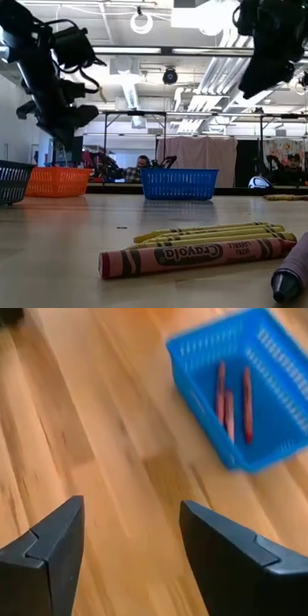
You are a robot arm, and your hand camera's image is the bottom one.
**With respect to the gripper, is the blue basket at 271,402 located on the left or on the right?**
right

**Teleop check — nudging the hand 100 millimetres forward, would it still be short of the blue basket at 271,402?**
yes

